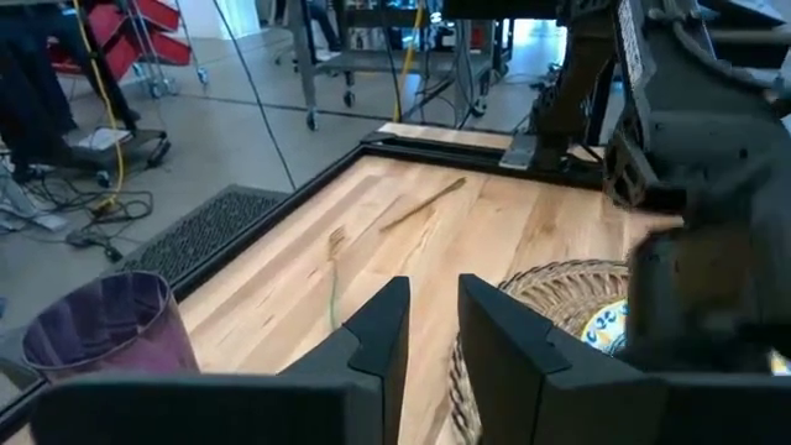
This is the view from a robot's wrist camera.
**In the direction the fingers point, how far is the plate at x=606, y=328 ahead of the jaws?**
Looks like 10.0 inches.

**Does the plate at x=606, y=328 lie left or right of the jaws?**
I'd say right.

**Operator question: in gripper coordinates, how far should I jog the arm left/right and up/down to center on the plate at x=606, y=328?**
You'd move 8.0 inches to the right and 7.2 inches down.

